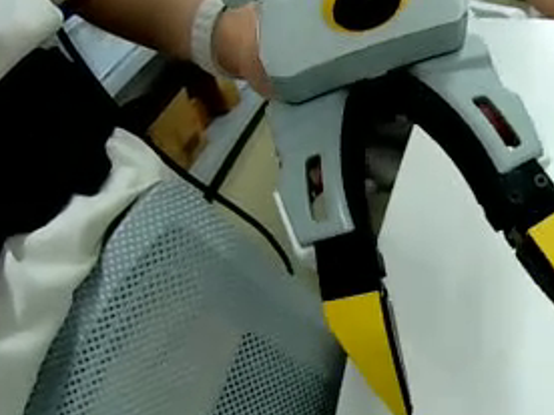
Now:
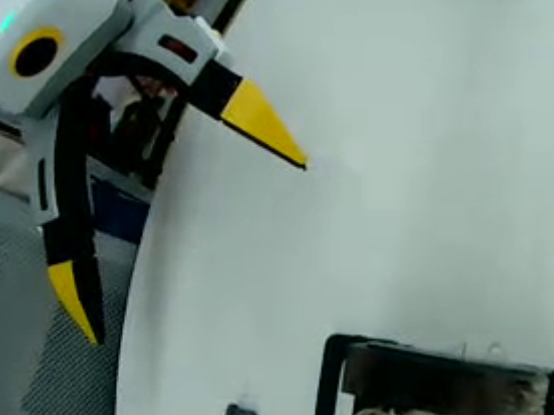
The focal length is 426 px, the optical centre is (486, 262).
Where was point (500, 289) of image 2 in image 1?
out of view
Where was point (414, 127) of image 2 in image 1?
out of view
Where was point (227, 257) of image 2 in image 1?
[507, 319]
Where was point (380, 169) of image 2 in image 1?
out of view
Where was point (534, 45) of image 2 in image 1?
out of view
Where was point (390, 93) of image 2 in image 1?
out of view
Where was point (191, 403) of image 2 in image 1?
out of view
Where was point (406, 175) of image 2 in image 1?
out of view
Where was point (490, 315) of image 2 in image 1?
out of view
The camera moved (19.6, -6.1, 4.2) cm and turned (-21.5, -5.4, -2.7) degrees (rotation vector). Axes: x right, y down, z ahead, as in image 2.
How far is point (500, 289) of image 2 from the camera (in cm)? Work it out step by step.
Match in image 1: out of view, so can't triangulate
Depth ≈ 20.2 cm
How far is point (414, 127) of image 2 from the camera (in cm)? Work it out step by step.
Match in image 1: out of view, so can't triangulate
Depth ≈ 22.8 cm
